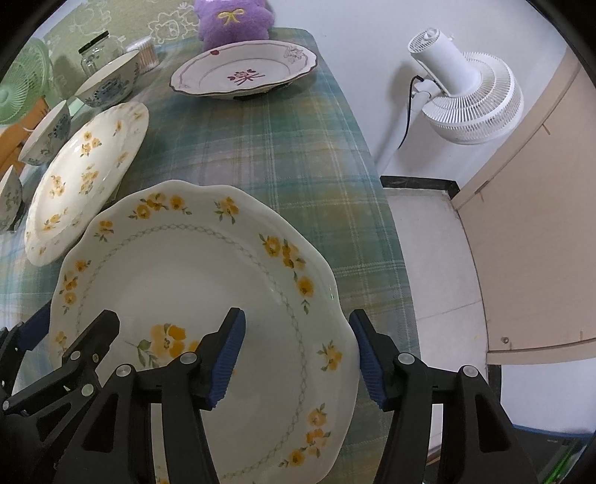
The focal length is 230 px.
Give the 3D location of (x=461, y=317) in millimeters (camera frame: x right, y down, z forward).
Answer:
(773, 294, 846)

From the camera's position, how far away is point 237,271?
0.418 feet

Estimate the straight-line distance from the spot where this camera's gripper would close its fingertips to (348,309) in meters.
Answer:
0.032

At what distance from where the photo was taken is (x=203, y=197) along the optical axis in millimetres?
120

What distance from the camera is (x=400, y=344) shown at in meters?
0.130

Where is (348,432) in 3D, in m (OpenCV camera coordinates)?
(0.033, 0.112, 0.110)

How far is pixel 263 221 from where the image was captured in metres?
0.113

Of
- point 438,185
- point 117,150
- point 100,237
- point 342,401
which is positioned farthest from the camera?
point 438,185

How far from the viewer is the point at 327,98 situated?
0.208m

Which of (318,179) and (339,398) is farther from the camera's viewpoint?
(318,179)

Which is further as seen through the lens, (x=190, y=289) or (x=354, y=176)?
(x=354, y=176)

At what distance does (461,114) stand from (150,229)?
0.543 meters

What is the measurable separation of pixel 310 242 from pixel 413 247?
3.139 ft

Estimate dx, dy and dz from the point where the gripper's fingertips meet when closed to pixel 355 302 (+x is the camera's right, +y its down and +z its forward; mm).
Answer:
(35, -7, 9)

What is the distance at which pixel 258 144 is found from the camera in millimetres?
179

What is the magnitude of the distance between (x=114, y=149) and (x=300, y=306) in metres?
0.234

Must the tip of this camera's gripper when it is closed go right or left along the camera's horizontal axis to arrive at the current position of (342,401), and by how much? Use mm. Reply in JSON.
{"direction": "right", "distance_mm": 19}

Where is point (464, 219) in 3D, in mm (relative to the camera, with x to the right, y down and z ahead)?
(881, -188, 962)

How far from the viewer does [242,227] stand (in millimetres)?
121

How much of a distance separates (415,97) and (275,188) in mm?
471

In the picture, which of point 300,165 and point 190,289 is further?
point 300,165

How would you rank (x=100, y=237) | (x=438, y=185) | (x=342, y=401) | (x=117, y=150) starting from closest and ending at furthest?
(x=342, y=401) → (x=100, y=237) → (x=117, y=150) → (x=438, y=185)

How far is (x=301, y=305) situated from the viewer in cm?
11.1

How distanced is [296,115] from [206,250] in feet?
0.514

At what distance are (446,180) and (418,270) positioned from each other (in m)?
0.520

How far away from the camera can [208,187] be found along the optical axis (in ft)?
0.390

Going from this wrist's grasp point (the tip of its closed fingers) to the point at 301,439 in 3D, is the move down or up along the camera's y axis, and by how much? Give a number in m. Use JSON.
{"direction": "down", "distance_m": 0.054}
